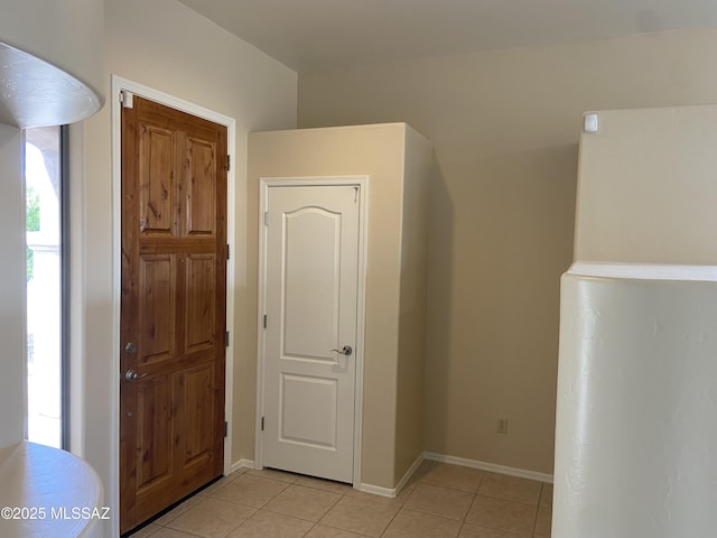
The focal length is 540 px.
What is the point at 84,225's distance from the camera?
2.51 m

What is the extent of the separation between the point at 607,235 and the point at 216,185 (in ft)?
7.45

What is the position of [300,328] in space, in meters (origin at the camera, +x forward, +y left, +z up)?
(3.64, 0.39, -0.40)

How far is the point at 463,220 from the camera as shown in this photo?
3.83 meters

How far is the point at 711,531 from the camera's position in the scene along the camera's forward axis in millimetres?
967

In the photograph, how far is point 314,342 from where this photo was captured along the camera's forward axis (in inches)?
142

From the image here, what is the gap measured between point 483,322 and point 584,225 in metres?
1.31

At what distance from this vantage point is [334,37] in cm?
350

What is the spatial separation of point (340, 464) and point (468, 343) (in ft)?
4.02

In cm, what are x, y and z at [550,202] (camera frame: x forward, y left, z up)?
(360, -128, 45)

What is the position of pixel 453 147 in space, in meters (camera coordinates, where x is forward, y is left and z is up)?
(3.83, -0.67, 0.86)

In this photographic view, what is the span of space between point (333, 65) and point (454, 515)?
321cm

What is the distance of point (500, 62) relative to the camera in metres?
3.68

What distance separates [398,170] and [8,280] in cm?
226

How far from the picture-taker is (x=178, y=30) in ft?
9.87

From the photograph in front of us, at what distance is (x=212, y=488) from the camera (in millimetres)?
3459

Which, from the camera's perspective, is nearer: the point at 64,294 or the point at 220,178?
the point at 64,294

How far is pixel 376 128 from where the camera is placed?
3365 mm

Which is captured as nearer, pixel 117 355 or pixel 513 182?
pixel 117 355

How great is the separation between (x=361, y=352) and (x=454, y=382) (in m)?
0.85

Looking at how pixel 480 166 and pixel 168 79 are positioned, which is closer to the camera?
pixel 168 79
